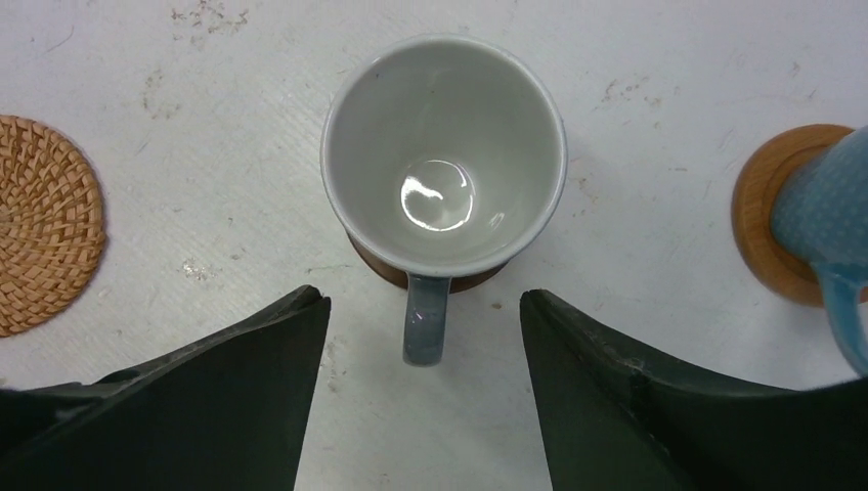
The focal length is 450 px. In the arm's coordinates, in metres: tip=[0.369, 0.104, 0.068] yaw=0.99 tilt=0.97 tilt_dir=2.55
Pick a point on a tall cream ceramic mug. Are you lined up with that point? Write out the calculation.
Tall cream ceramic mug: pixel (432, 181)
Where the gripper would land, going straight down: (421, 299)
Gap right in the image ≈ 0.005 m
Gap up in the image ≈ 0.053 m
Image right, in the arm's axes = (cos(yaw), sin(yaw)) = (cos(0.99), sin(0.99)) = (0.549, 0.836)
Image up, in the arm's axes = (-sin(yaw), cos(yaw)) = (-0.836, 0.549)
Move = gap right × image right + gap up × image up = 0.005 × (0.549, 0.836) + 0.053 × (-0.836, 0.549) = (-0.042, 0.033) m
Goal = tip + move = (0.369, 0.104) + (-0.042, 0.033) = (0.327, 0.137) m
Distance to move = √((-0.042)² + 0.033²) = 0.053 m
Lined up (within 0.02 m)? 0.053 ≥ 0.02, so no
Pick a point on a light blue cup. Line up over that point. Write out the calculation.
Light blue cup: pixel (821, 204)
Where the gripper would land, going straight down: (421, 299)
Gap right in the image ≈ 0.162 m
Gap up in the image ≈ 0.038 m
Image right, in the arm's axes = (cos(yaw), sin(yaw)) = (cos(0.99), sin(0.99)) = (0.549, 0.836)
Image up, in the arm's axes = (-sin(yaw), cos(yaw)) = (-0.836, 0.549)
Move = gap right × image right + gap up × image up = 0.162 × (0.549, 0.836) + 0.038 × (-0.836, 0.549) = (0.057, 0.156) m
Goal = tip + move = (0.369, 0.104) + (0.057, 0.156) = (0.426, 0.260) m
Distance to move = √(0.057² + 0.156²) = 0.166 m
Already lined up (within 0.02 m)? 0.166 ≥ 0.02, so no
